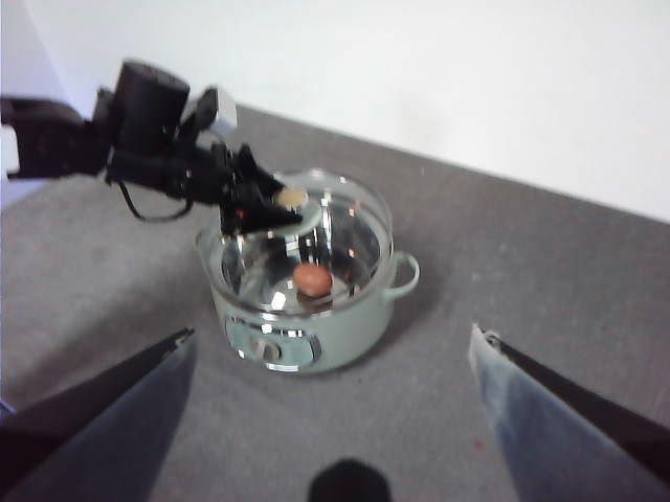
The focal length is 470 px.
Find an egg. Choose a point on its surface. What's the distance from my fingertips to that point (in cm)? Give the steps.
Where the fingertips would meet: pixel (342, 340), depth ~ 13.4 cm
Egg: pixel (312, 279), depth ~ 61.7 cm
Forward = object depth - fingertip depth = 61.7 - 13.4 = 48.3 cm
Right of the fingertips ~ -4.0 cm
Down from the fingertips ~ 1.4 cm
Straight-line distance = sqrt(forward**2 + right**2 + down**2) = sqrt(48.3**2 + (-4.0)**2 + 1.4**2) = 48.5 cm
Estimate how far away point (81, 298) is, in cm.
71.8
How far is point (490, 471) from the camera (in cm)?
52.7
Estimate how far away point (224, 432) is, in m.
0.567
